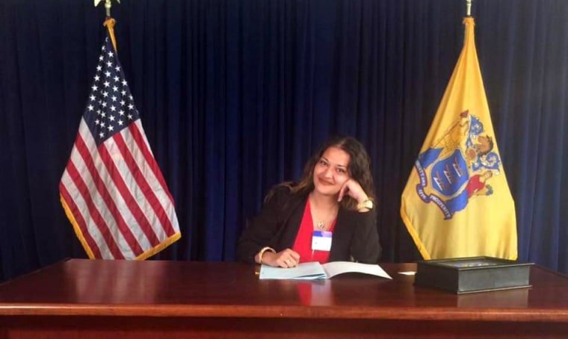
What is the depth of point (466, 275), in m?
1.434
